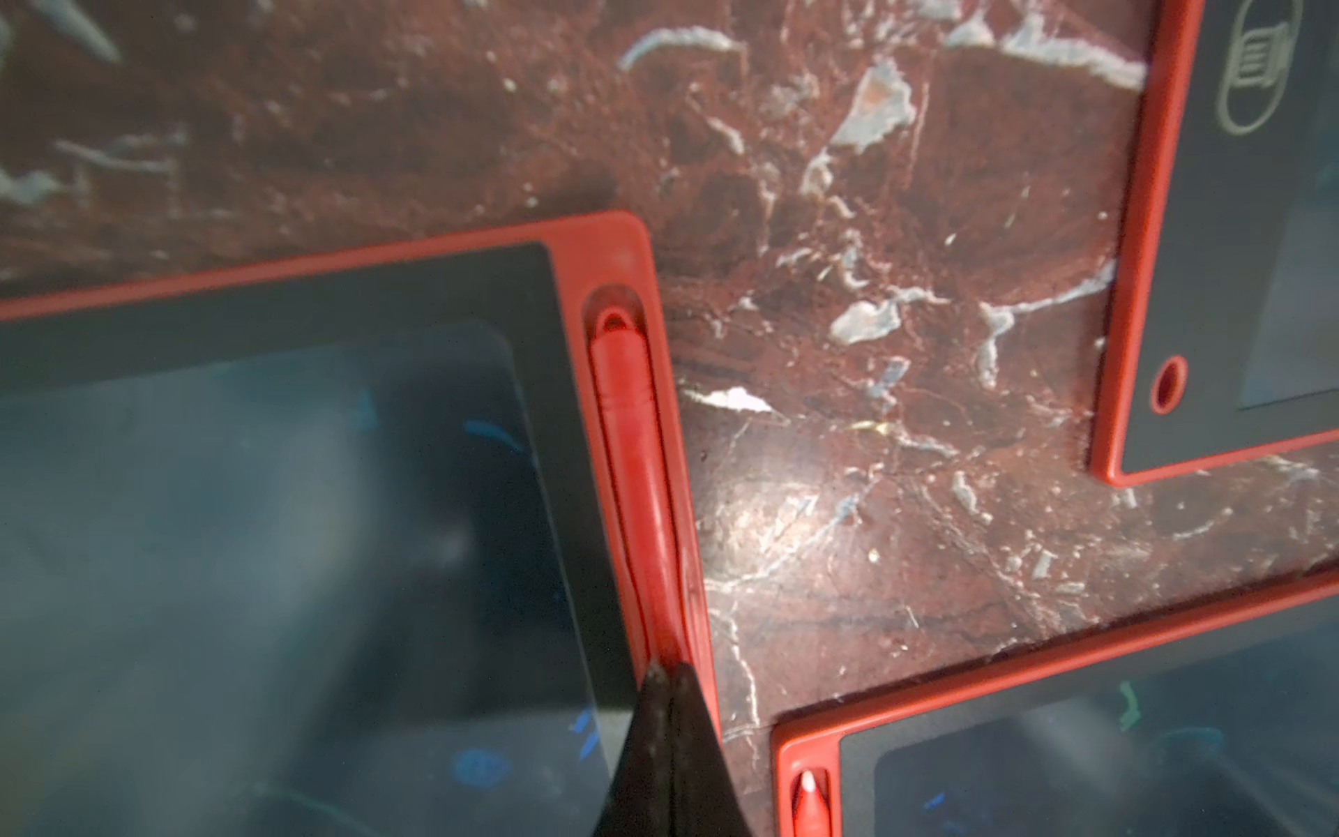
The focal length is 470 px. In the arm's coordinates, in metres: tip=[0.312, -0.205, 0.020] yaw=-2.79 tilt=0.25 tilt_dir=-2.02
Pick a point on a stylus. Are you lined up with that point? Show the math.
Stylus: pixel (630, 464)
Spot straight below the gripper: (664, 664)
Error right in the image: about -0.006 m
Error up in the image: about 0.044 m
Image right, in the arm's axes = (cos(yaw), sin(yaw)) = (cos(-2.79), sin(-2.79)) = (-0.939, -0.344)
Image up, in the arm's axes = (-sin(yaw), cos(yaw)) = (0.344, -0.939)
Move = error right * image right + error up * image up = -0.006 * (-0.939, -0.344) + 0.044 * (0.344, -0.939) = (0.021, -0.039) m
Target = tip + move = (0.312, -0.205) + (0.021, -0.039) = (0.333, -0.244) m
Distance to move = sqrt(0.021^2 + (-0.039)^2) = 0.044 m
Lined up (within 0.02 m)? 0.044 >= 0.02, so no
